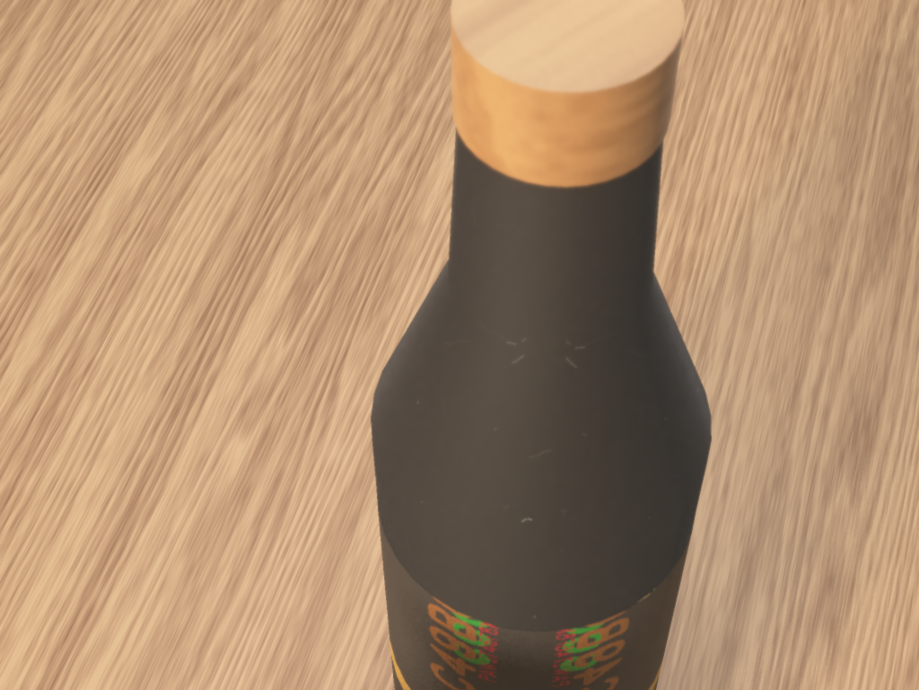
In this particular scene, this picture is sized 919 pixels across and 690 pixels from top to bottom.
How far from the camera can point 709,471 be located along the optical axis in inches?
16.93

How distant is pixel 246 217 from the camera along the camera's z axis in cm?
48.6

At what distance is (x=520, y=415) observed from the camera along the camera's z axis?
0.789 ft

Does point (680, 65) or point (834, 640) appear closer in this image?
point (834, 640)

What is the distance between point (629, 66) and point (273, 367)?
27.2 centimetres

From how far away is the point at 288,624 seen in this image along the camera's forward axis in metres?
0.403

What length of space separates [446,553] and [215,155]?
10.58 inches

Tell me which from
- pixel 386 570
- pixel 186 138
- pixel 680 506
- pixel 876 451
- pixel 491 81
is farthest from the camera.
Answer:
pixel 186 138

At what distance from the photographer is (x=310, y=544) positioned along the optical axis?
1.368 feet

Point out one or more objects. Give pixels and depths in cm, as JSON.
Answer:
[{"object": "bottle", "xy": [544, 369], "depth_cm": 23.5}]

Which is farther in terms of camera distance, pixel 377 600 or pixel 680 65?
pixel 680 65

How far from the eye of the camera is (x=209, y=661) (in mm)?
397

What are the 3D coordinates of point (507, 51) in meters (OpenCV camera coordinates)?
(0.006, -0.037, 0.196)

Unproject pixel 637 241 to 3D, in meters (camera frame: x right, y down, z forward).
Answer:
(0.025, -0.015, 0.221)

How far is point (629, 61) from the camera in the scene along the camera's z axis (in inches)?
7.65

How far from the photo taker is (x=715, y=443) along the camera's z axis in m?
0.436

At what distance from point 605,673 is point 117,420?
7.69 inches

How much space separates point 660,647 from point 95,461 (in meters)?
0.188
